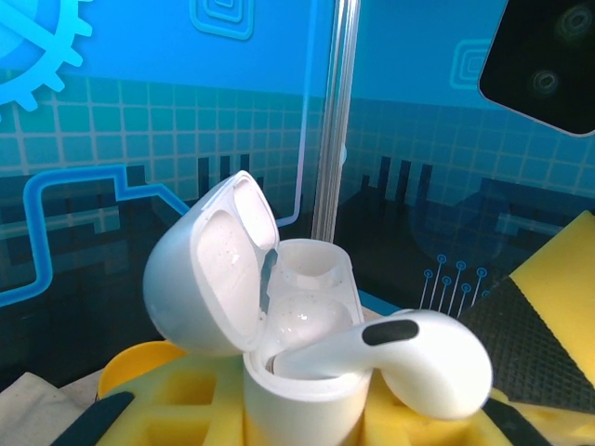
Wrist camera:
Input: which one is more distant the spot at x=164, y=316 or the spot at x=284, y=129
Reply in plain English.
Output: That would be the spot at x=284, y=129.
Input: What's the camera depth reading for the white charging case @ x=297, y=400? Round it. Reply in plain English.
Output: 0.06 m or so.
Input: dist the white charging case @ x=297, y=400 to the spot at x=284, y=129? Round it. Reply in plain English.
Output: Straight line: 0.67 m.
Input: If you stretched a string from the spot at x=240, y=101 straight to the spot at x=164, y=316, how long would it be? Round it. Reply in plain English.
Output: Roughly 0.58 m.
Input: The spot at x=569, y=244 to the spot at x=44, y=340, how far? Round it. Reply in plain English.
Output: Roughly 0.57 m.
